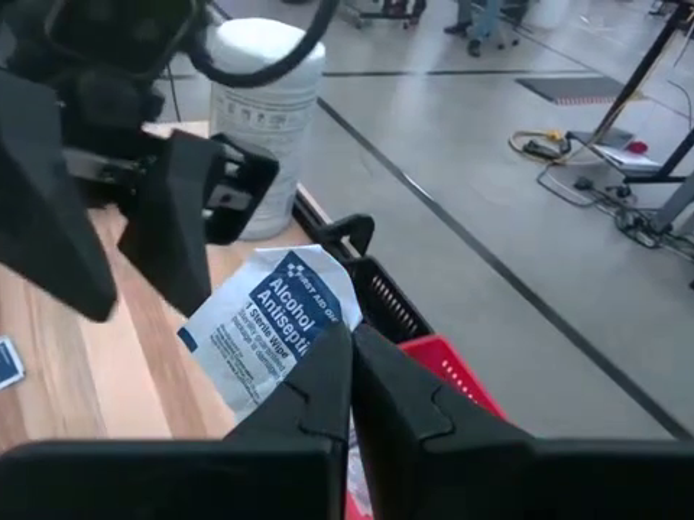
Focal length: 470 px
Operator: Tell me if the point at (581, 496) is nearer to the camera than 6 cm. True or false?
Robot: True.
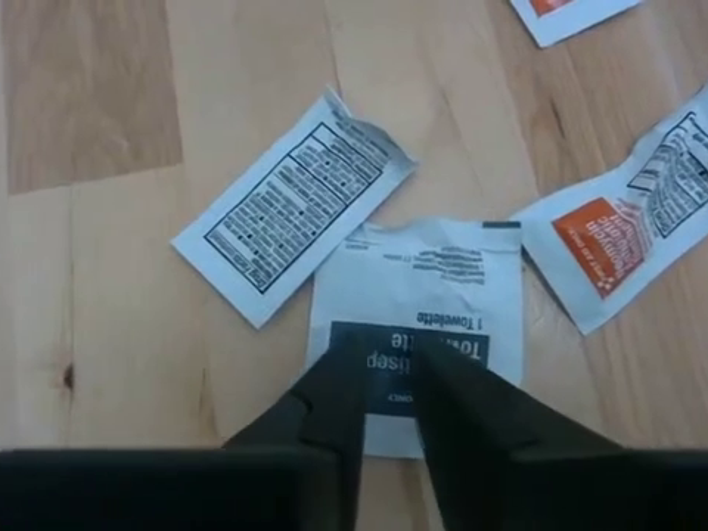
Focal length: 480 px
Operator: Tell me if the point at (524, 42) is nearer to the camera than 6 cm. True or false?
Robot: False.
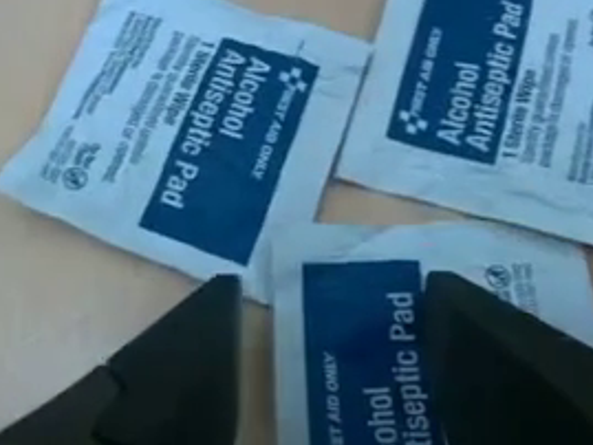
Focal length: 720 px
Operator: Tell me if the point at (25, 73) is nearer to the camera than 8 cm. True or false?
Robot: False.
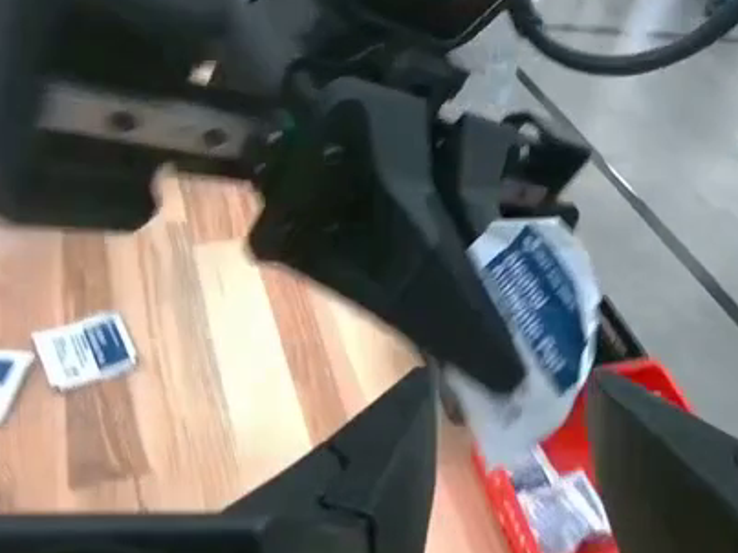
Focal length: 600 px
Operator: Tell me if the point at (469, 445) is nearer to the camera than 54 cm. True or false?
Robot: True.
